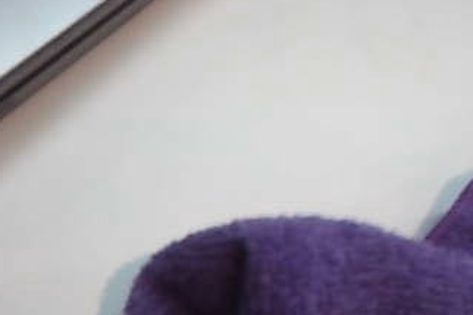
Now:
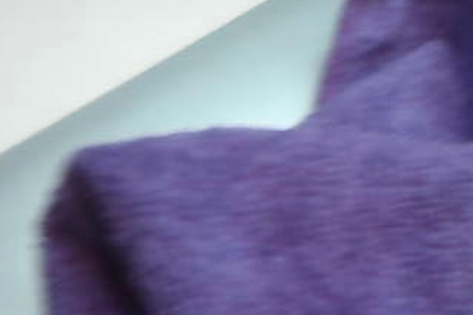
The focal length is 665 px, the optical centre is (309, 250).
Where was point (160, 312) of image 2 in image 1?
moved
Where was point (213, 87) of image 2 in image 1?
out of view
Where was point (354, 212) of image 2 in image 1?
moved
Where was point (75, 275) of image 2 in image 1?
moved
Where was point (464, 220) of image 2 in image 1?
moved
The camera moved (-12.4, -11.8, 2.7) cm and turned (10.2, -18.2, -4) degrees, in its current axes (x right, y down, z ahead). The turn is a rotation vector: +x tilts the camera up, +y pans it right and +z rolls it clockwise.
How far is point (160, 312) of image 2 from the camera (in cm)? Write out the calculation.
Same point in image 1: it moved, so can't triangulate
Depth by eye ≈ 11.3 cm
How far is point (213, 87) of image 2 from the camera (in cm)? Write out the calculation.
Same point in image 1: out of view, so can't triangulate
Depth by eye ≈ 18.5 cm
